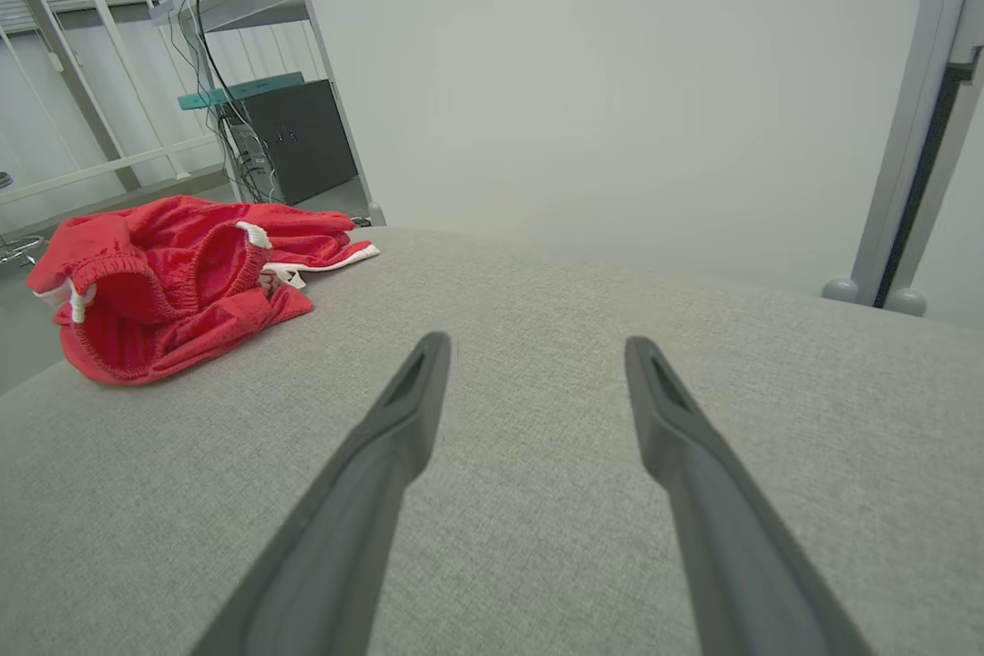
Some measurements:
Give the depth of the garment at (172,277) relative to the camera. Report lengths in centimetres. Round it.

33 centimetres

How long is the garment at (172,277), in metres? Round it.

0.24 metres

